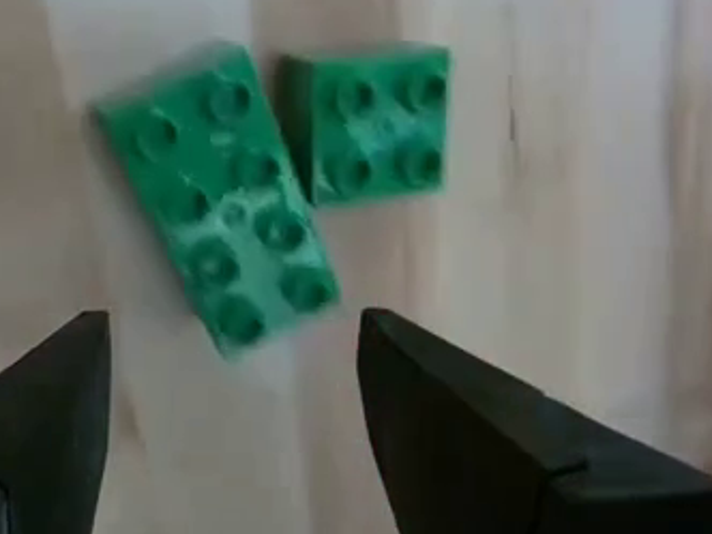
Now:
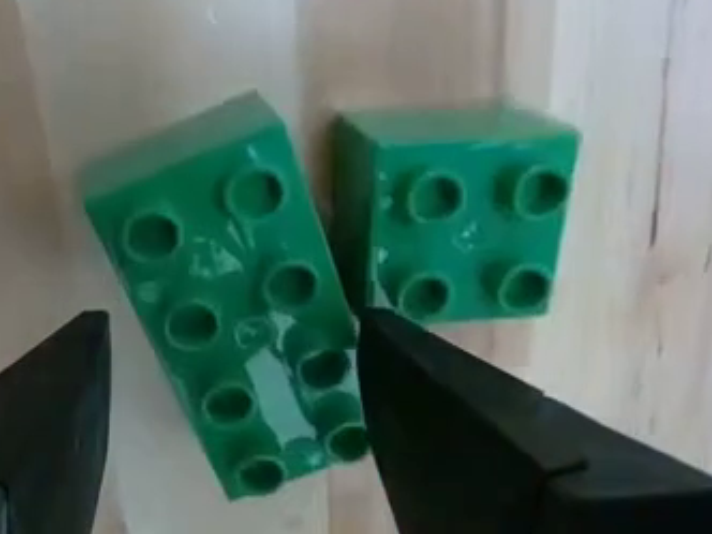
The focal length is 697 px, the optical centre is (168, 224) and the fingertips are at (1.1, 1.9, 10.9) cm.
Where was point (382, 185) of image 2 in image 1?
[318, 94]
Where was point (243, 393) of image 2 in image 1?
[228, 260]
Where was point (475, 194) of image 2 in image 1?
[383, 93]
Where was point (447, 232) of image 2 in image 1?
[366, 125]
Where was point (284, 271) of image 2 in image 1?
[254, 159]
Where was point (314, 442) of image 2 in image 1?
[284, 301]
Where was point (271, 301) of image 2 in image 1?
[245, 182]
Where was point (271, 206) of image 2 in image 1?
[243, 111]
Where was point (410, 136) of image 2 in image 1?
[334, 58]
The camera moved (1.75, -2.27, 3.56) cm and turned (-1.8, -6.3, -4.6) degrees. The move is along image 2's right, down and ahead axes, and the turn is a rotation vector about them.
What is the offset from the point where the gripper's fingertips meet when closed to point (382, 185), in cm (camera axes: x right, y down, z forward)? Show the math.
Match in image 1: (318, 94)
Lens distortion: small
Without the rotation = (318, 94) rotated by (1.8, 6.3, 4.6) degrees = (413, 83)
Shift in y = 83 - 185 = -102 px
Pixels from centre = 83 - 224 = -141 px
Depth = (focal length * move down - pixels from centre * move ahead) / shift = (697 * (-2.27) - (-141) * 3.56) / (-102) = (-1582.19 - (-501.96)) / (-102) = -1080.23 / (-102) = 10.6 cm
Right of the camera = (x - centre x) * depth / focal length = (382 - 168) * 10.6 / 697 = 3.3 cm
Down from the camera = (y - centre y) * depth / focal length = (185 - 224) * 10.6 / 697 = -0.6 cm
Offset = (right, down, depth) - fingertips = (3.3, -0.6, 10.6) - (1.1, 1.9, 10.9) = (2.2, -2.5, -0.3) cm
Between the fingers? no
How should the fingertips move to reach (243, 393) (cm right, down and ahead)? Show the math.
Match in image 1: (228, 260)
Lens distortion: small
Without the rotation = (228, 260) rotated by (1.8, 6.3, 4.6) degrees = (304, 246)
Shift in y = 246 - 393 = -147 px
Pixels from centre = 246 - 224 = 22 px
Depth = (focal length * move down - pixels from centre * move ahead) / shift = (697 * (-2.27) - 22 * 3.56) / (-147) = (-1582.19 - 78.32) / (-147) = -1660.51 / (-147) = 11.3 cm
Right of the camera = (x - centre x) * depth / focal length = (243 - 168) * 11.3 / 697 = 1.2 cm
Down from the camera = (y - centre y) * depth / focal length = (393 - 224) * 11.3 / 697 = 2.7 cm
Offset = (right, down, depth) - fingertips = (1.2, 2.7, 11.3) - (1.1, 1.9, 10.9) = (0.1, 0.8, 0.4) cm
Between the fingers? yes
